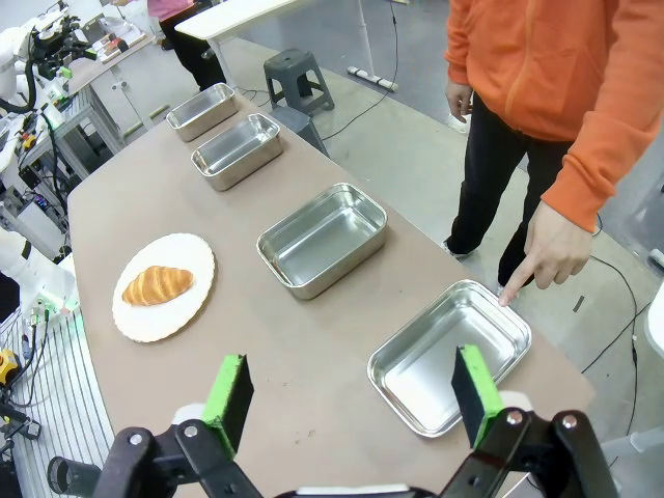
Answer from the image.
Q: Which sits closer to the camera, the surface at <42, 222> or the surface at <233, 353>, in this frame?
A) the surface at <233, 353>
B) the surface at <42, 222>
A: A)
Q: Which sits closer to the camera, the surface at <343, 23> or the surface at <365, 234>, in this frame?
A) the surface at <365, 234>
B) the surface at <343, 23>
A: A)
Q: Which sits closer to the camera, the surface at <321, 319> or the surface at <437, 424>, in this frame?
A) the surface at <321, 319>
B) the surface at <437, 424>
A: B)
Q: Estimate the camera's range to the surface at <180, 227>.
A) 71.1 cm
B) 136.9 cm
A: A)
